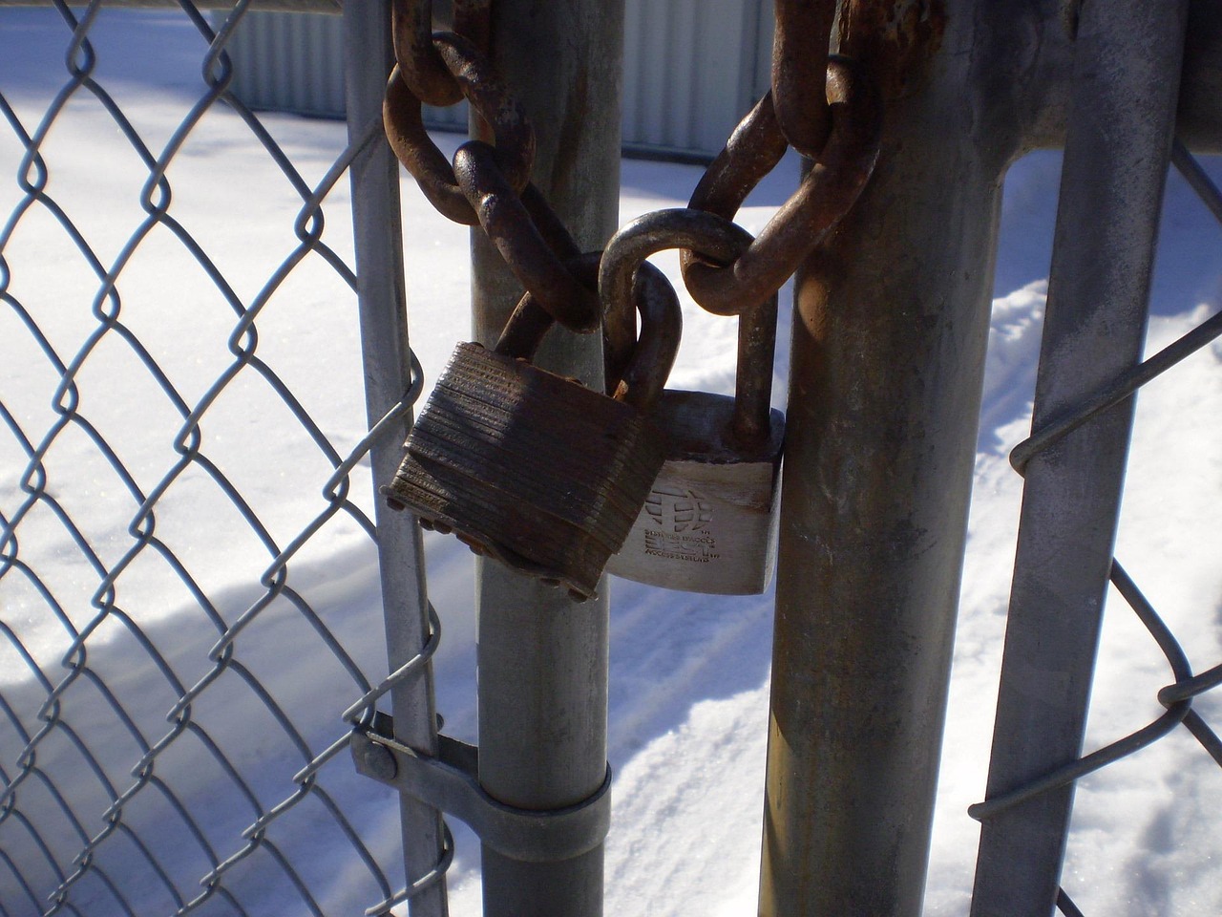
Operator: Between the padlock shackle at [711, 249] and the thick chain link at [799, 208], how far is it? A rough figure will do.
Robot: Approx. 22 mm
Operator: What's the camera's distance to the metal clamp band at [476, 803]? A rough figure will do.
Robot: Approx. 471 mm
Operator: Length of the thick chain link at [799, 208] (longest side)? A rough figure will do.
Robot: Approx. 56 mm
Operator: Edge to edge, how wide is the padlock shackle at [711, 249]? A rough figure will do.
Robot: Approx. 40 mm
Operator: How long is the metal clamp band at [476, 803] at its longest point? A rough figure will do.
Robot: Approx. 80 mm
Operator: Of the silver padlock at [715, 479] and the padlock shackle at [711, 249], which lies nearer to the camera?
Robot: The padlock shackle
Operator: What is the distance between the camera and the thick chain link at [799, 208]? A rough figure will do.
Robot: Approx. 316 mm
